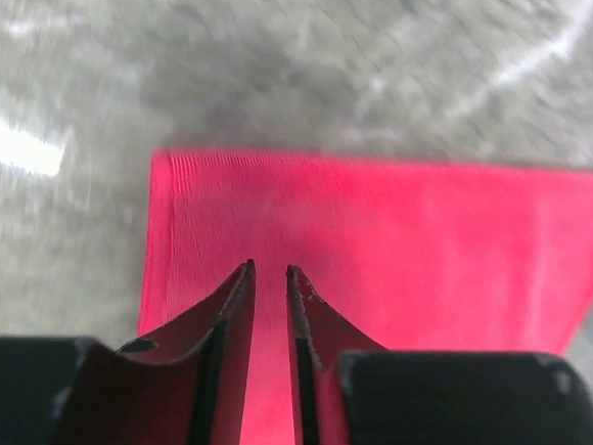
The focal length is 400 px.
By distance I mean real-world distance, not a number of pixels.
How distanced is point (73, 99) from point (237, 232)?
73 millimetres

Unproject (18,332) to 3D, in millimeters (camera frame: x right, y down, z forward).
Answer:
(-108, 43, 151)

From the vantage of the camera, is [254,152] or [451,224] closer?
[254,152]

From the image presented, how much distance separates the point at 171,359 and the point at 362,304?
14.6 cm

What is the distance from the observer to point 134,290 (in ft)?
0.525

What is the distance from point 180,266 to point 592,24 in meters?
0.211

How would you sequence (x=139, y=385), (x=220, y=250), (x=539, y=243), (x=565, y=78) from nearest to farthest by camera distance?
(x=139, y=385)
(x=220, y=250)
(x=565, y=78)
(x=539, y=243)

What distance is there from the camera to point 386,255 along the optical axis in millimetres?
192

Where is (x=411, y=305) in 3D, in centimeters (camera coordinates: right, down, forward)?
(6.0, 4.3, 21.1)

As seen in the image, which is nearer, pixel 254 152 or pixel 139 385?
pixel 139 385

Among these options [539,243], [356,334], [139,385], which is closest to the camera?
[139,385]

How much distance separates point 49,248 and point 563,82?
235 mm

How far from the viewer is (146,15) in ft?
0.405

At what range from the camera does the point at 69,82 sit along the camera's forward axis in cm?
12.3

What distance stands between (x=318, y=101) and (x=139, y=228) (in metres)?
0.084

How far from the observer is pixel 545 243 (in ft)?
0.753

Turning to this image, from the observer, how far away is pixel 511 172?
0.662ft

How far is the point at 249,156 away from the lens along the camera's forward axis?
0.152 meters

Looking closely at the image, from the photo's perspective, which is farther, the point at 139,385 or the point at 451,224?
the point at 451,224

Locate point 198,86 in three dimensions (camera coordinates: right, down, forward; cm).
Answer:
(-3.4, -4.7, 13.7)

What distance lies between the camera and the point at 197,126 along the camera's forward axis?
0.468 ft

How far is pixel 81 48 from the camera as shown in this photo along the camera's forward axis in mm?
121

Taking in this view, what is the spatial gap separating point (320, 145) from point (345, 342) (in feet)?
0.327
